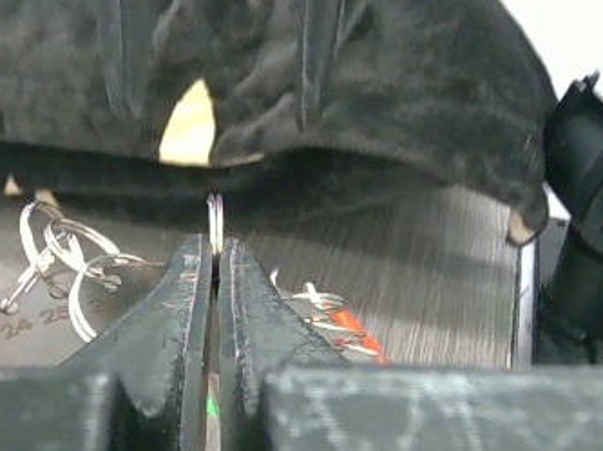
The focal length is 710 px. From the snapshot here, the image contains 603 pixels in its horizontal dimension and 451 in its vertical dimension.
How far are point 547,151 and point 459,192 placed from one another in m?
0.173

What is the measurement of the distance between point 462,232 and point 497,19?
18.7 centimetres

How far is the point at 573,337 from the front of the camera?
1.443 feet

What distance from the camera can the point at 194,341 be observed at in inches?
3.69

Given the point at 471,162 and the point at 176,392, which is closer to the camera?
the point at 176,392

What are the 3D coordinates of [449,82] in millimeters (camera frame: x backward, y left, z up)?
(-382, -78, 76)

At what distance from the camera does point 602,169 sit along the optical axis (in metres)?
0.366

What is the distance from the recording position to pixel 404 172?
44.6 centimetres

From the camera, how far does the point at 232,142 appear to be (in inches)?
16.56

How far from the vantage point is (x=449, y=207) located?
1.833 feet

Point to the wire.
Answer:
(216, 220)

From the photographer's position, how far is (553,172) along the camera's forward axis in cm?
40.1

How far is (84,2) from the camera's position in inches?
16.73

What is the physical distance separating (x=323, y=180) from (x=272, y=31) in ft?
0.326

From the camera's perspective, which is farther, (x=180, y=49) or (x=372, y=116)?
(x=180, y=49)

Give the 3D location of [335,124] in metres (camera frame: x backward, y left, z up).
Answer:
(-0.379, -0.018, 0.054)

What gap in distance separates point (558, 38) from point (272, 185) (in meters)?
0.368

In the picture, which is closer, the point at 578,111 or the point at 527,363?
the point at 578,111
